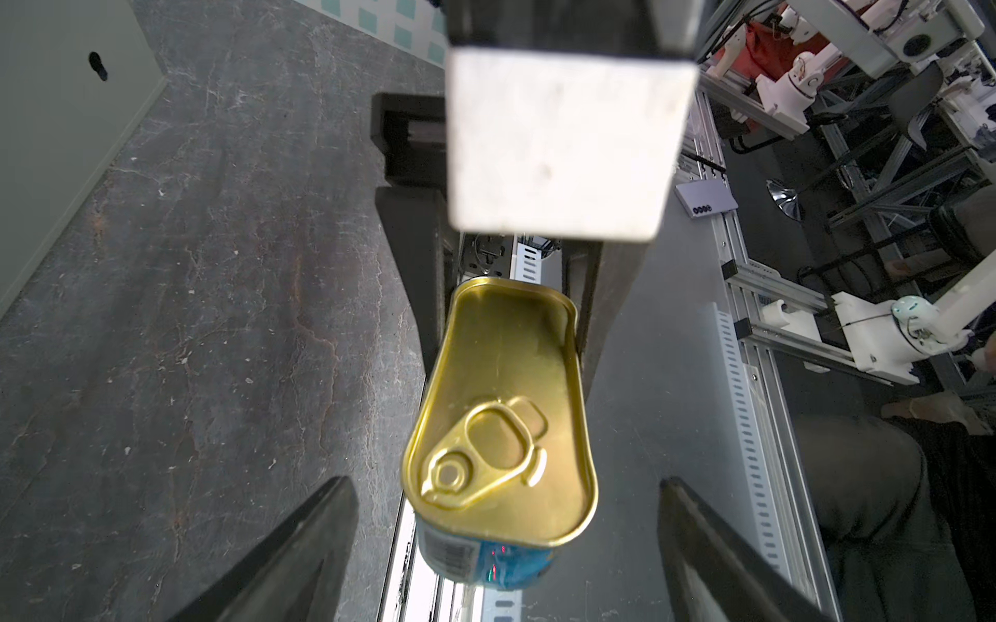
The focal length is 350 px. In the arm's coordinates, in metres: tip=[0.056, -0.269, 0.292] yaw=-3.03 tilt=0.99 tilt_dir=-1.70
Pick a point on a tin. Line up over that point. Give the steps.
Tin: at (499, 484)
Where the gripper would land: (501, 500)
Error right in the picture ≈ -0.001 m
Error up in the picture ≈ 0.004 m
Picture right, in the arm's axes = (cos(yaw), sin(yaw)) = (cos(-3.03), sin(-3.03)) = (-0.994, -0.111)
Picture up, in the arm's axes = (-sin(yaw), cos(yaw)) = (0.111, -0.994)
Move = error right × picture right + error up × picture up = -0.001 × (-0.994, -0.111) + 0.004 × (0.111, -0.994) = (0.001, -0.004) m
Goal = tip + move = (0.056, -0.269) + (0.001, -0.004) = (0.057, -0.273) m
Length of the move = √(0.001² + (-0.004)²) = 0.004 m
Lined up already (within 0.02 m)? 0.004 < 0.02, so yes
